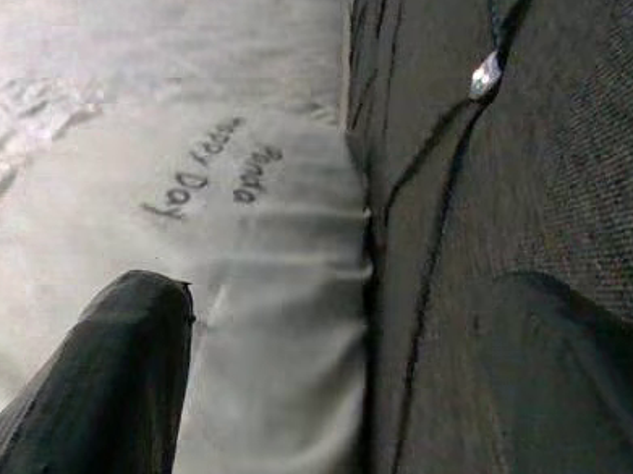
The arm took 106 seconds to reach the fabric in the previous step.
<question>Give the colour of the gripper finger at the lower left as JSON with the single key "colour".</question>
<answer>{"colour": "black"}</answer>
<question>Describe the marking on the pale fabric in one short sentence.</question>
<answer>The pale fabric has the words "Happy Day" and "Panda" written on it in dark lettering.</answer>
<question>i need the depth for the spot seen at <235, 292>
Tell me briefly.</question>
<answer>37.6 cm or so.</answer>
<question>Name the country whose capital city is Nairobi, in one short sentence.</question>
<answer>Nairobi is the capital of Kenya.</answer>
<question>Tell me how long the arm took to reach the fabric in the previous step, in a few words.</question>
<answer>106 seconds</answer>
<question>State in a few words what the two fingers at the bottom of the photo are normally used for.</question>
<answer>Gripping and holding objects</answer>
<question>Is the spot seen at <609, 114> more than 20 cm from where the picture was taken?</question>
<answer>no</answer>
